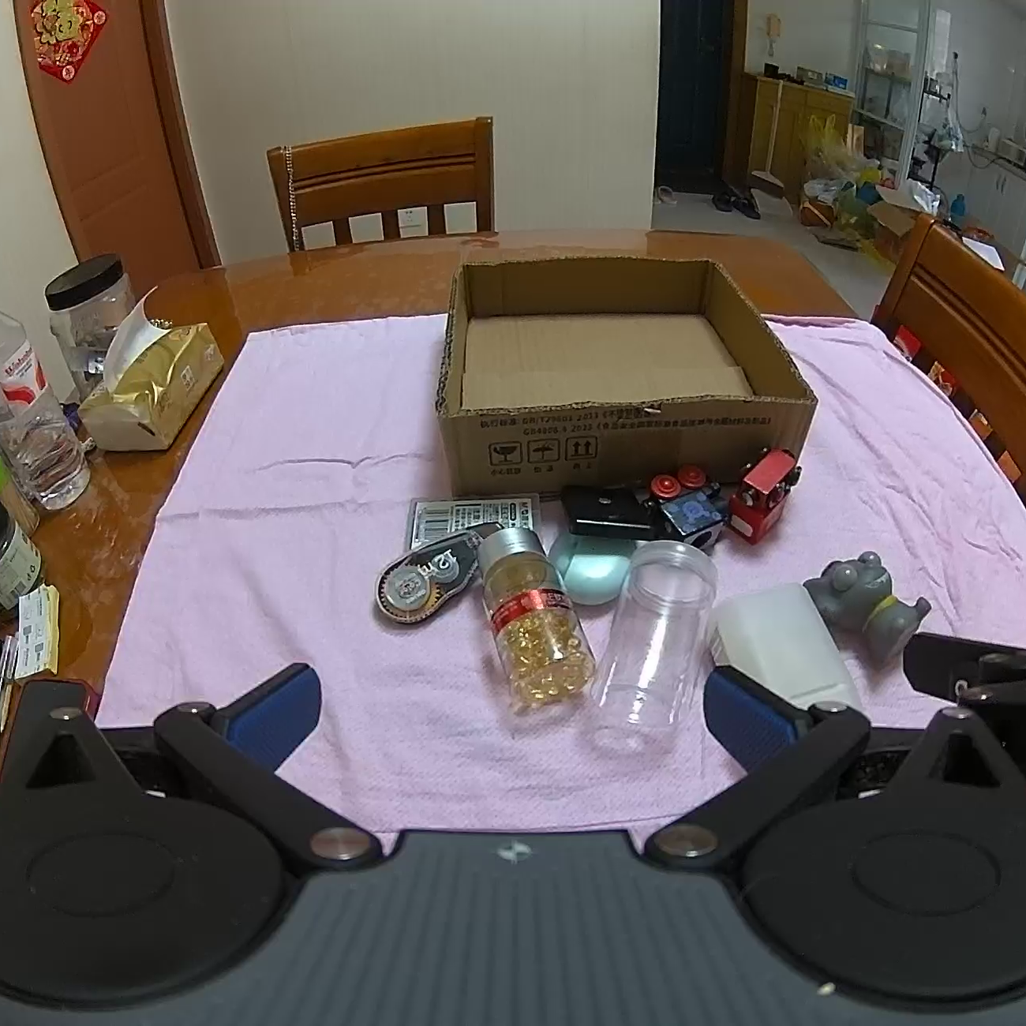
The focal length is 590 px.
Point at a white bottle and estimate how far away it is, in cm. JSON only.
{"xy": [48, 443], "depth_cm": 38.7}
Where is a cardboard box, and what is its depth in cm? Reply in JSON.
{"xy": [579, 368], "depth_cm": 48.0}
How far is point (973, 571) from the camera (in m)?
0.34
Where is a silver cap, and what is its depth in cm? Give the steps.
Position in the image: (504, 543)
Opposite edges: (477, 557), (538, 537)
Size in pixels = sqrt((538 - 477)**2 + (557 - 537)**2) = 64 px
True size ~ 3.6 cm
Distance from the camera = focal length * true size / size in pixels = 590 * 3.6 / 64 = 33.2 cm
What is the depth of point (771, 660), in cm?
27.2
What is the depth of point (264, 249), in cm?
206.4
